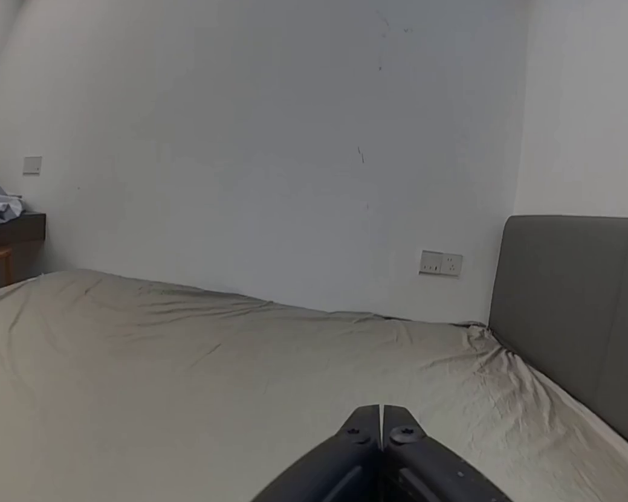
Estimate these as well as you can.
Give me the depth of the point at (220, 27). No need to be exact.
1.35 metres
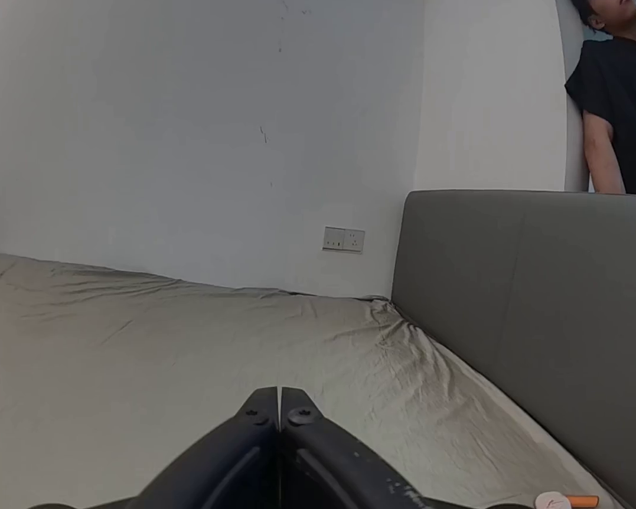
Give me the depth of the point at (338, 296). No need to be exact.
1.48 metres
